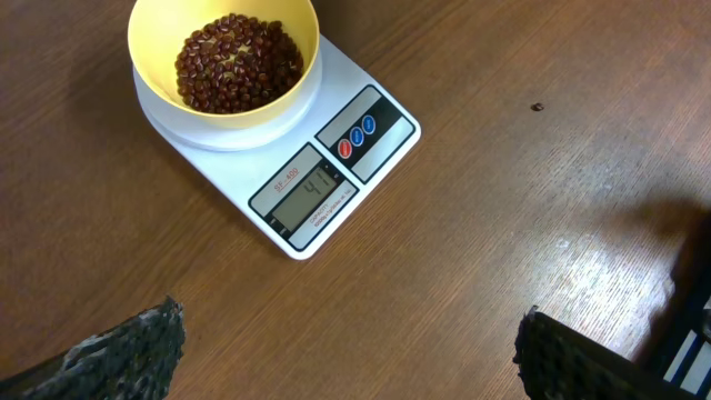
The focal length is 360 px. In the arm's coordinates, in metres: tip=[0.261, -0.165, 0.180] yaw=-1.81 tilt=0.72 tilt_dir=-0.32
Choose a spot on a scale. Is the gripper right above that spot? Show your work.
Scale: at (314, 159)
Going straight down, the gripper lands at: (336, 307)
Gap right in the picture ≈ -0.019 m
Gap up in the picture ≈ 0.113 m
Picture right, in the arm's axes = (cos(yaw), sin(yaw)) = (cos(-1.81), sin(-1.81)) = (-0.237, -0.972)
Picture up, in the arm's axes = (-sin(yaw), cos(yaw)) = (0.972, -0.237)
Move = gap right × picture right + gap up × picture up = -0.019 × (-0.237, -0.972) + 0.113 × (0.972, -0.237) = (0.114, -0.008) m
New position = tip + move = (0.261, -0.165) + (0.114, -0.008) = (0.375, -0.173) m
Distance to move = √(0.114² + (-0.008)²) = 0.114 m
Lined up (within 0.02 m)? 0.114 ≥ 0.02, so no
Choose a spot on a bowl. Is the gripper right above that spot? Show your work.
Bowl: at (163, 21)
Going straight down, the gripper lands at: (336, 307)
Gap right in the picture ≈ -0.125 m
Gap up in the picture ≈ 0.190 m
Picture right, in the arm's axes = (cos(yaw), sin(yaw)) = (cos(-1.81), sin(-1.81)) = (-0.237, -0.972)
Picture up, in the arm's axes = (-sin(yaw), cos(yaw)) = (0.972, -0.237)
Move = gap right × picture right + gap up × picture up = -0.125 × (-0.237, -0.972) + 0.190 × (0.972, -0.237) = (0.214, 0.076) m
New position = tip + move = (0.261, -0.165) + (0.214, 0.076) = (0.475, -0.089) m
Distance to move = √(0.214² + 0.076²) = 0.227 m
Lined up (within 0.02 m)? 0.227 ≥ 0.02, so no
